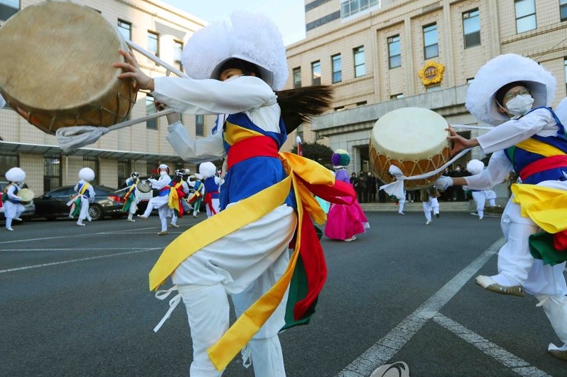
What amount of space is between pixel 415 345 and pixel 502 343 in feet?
2.00

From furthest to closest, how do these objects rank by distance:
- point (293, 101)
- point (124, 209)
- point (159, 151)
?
point (159, 151)
point (124, 209)
point (293, 101)

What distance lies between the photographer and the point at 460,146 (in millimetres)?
3067

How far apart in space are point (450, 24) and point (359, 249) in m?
23.4

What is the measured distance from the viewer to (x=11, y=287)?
4.43 m

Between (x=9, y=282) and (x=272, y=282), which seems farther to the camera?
(x=9, y=282)

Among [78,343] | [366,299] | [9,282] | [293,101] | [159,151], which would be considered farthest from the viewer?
[159,151]

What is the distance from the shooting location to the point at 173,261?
169 cm

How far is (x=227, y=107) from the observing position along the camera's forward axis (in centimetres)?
185

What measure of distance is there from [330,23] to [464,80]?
22464 millimetres

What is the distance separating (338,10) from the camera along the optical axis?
42.5 metres

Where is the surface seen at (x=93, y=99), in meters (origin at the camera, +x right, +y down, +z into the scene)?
(-0.82, -0.39, 1.71)

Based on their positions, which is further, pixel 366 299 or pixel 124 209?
pixel 124 209

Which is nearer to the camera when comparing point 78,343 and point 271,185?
point 271,185

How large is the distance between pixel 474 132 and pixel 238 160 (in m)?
19.5

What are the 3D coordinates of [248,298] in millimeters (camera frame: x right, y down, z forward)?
(-178, 552, 2007)

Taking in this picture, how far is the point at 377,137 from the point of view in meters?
3.93

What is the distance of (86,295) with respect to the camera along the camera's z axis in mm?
4099

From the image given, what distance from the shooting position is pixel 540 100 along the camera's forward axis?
318cm

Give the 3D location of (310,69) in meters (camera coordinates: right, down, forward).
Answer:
(2.14, -9.64, 32.59)

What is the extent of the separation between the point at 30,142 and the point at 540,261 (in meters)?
23.7

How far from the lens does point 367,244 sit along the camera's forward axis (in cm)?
775

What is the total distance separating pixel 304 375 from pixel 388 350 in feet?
2.20
